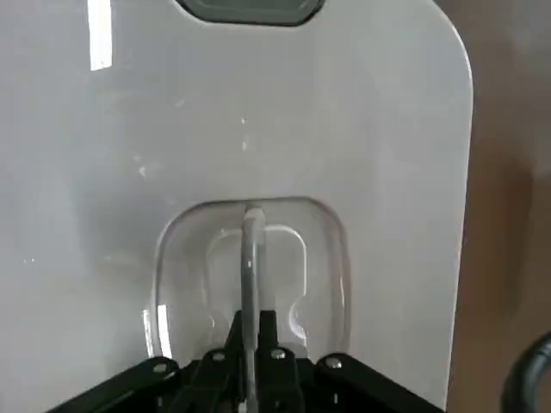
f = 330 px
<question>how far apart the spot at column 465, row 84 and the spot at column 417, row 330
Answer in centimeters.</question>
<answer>Straight line: 13.1 cm.</answer>
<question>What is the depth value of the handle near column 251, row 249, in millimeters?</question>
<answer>Around 154 mm.</answer>
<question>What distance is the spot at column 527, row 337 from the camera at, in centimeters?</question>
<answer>It's roughly 41.5 cm from the lens.</answer>
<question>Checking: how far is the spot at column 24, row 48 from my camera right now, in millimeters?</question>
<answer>Maybe 123 mm.</answer>
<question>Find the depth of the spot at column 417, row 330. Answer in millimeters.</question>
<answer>Maybe 182 mm.</answer>
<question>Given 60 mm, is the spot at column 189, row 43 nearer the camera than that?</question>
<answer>no</answer>
